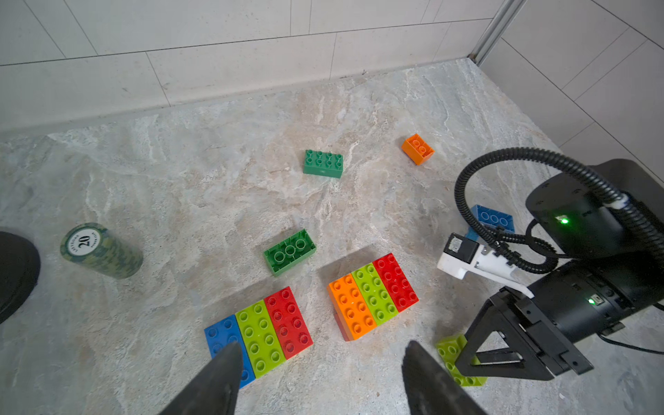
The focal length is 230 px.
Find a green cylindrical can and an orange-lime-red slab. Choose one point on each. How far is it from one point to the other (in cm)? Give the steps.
Green cylindrical can: pixel (100, 251), depth ≈ 22.5 cm
Orange-lime-red slab: pixel (373, 296), depth ≈ 27.1 cm
Gap across the image ≈ 28.0 cm
Depth gap = 27.1 − 22.5 = 4.6 cm
Distance = √(gap across the image² + depth gap²) = √(28.0² + 4.6²) = 28.4 cm
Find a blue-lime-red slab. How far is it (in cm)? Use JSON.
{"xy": [258, 333], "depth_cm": 23.9}
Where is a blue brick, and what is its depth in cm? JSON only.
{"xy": [491, 218], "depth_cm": 37.7}
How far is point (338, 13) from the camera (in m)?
0.425
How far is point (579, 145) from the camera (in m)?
0.538
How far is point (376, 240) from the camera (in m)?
0.349
